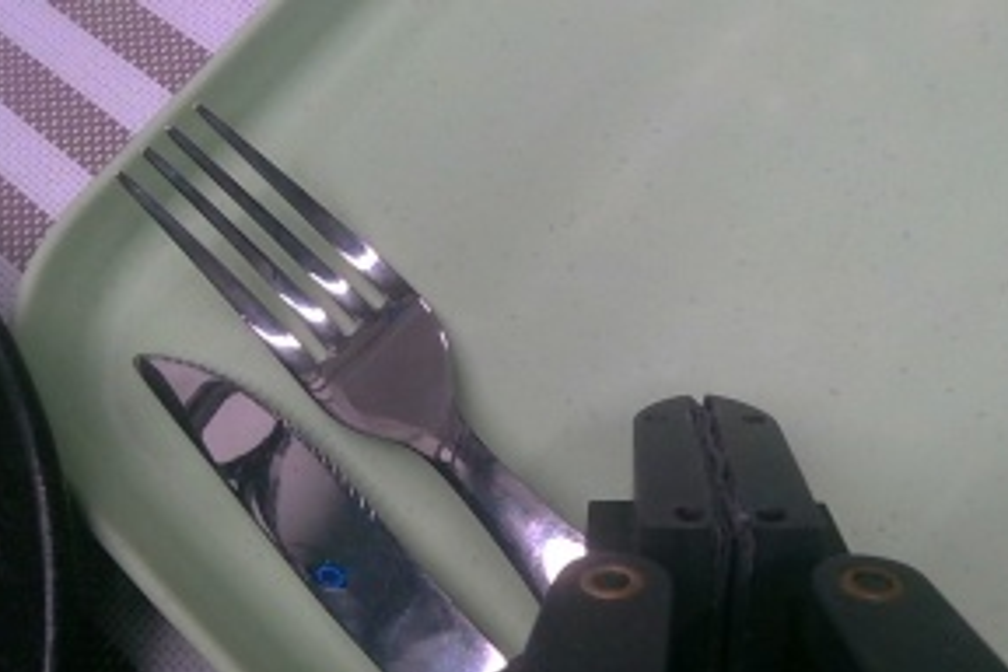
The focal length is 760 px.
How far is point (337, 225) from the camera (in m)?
0.13
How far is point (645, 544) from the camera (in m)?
0.07
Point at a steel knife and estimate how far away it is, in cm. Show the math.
Location: (299, 509)
Endpoints: (281, 548), (349, 488)
Apparent span = sqrt((349 - 281)^2 + (548 - 488)^2) = 91 px
True span ≈ 1.4 cm
Depth = focal length * true span / apparent span = 760 * 1.4 / 91 = 11.7 cm
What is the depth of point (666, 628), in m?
0.06
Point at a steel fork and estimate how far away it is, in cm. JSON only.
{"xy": [365, 344], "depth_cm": 12.6}
